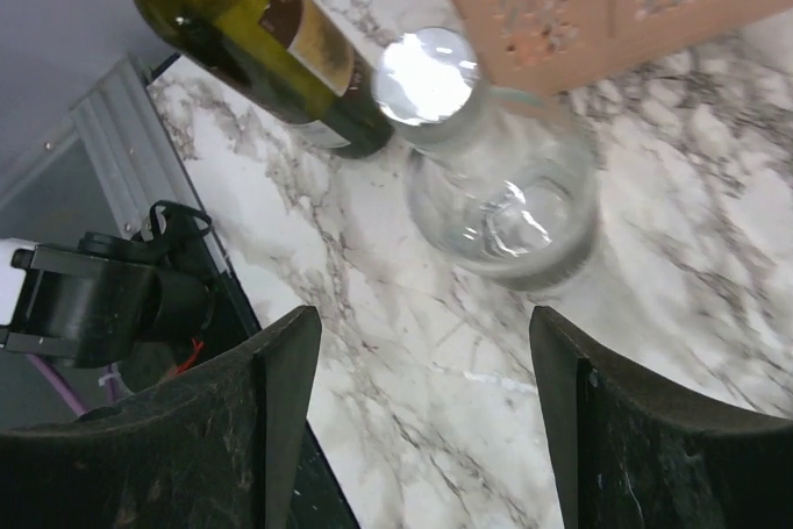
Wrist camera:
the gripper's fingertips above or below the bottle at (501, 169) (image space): Below.
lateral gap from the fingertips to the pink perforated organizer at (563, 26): Right 8cm.
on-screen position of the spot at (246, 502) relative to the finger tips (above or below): Below.
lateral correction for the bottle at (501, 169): Right.
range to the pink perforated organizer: 30cm.
